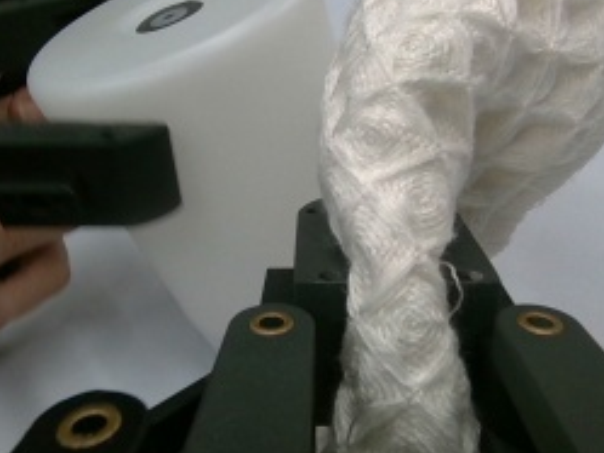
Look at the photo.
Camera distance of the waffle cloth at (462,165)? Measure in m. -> 0.078
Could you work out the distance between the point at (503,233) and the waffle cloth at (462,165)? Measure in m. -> 0.050
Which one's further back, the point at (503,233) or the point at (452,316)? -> point at (503,233)
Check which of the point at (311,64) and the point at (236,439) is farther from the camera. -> point at (311,64)
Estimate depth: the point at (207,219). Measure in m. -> 0.146
